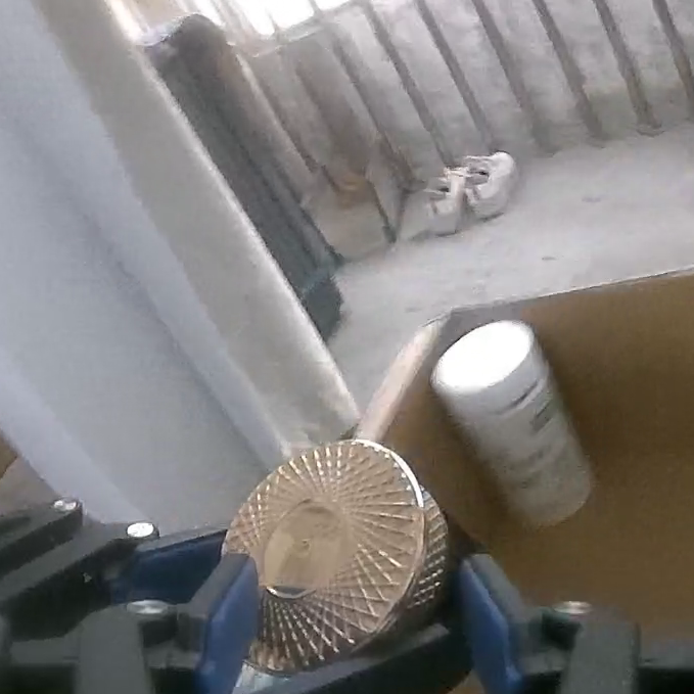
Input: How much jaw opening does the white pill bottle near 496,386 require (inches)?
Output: 2.1 inches.
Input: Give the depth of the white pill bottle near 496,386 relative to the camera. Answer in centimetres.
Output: 37.4 centimetres.
